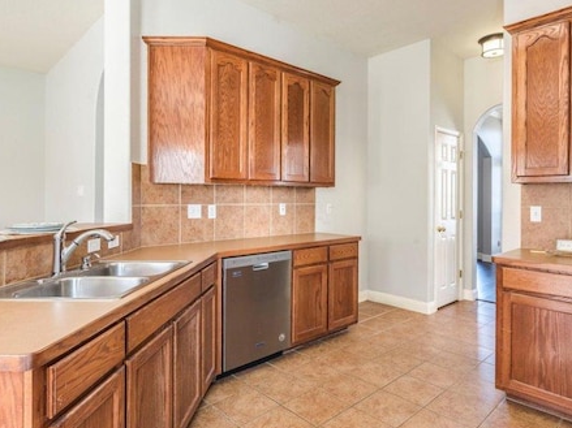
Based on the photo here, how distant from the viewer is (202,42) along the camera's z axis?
2825 mm

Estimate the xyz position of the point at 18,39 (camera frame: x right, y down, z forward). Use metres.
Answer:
(-3.11, -2.05, 4.61)

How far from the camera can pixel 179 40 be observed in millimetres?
2838

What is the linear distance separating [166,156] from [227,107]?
0.61m

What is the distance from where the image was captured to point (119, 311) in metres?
1.36

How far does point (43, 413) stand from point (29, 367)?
151mm

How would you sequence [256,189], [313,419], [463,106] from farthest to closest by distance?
1. [463,106]
2. [256,189]
3. [313,419]

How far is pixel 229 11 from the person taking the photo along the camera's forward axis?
3396mm

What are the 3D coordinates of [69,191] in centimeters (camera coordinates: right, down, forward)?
(-268, -28, 492)

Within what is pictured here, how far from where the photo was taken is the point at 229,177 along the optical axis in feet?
10.0

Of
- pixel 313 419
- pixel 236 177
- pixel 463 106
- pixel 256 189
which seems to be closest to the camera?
pixel 313 419

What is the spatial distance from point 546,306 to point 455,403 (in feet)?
2.73

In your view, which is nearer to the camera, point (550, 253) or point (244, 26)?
point (550, 253)

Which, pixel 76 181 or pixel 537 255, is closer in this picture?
pixel 537 255

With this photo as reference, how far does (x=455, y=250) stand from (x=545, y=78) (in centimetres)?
265

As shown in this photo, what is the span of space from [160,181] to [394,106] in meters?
2.92

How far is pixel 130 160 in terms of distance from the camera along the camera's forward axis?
277 cm

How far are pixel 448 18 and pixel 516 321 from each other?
294cm

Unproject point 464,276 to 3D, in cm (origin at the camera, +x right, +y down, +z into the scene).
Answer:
(229, 80, 477)

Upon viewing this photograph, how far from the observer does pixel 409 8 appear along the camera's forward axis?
137 inches

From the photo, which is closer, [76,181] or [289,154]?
[289,154]

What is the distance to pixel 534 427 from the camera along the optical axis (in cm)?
210

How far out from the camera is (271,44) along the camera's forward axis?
12.2ft
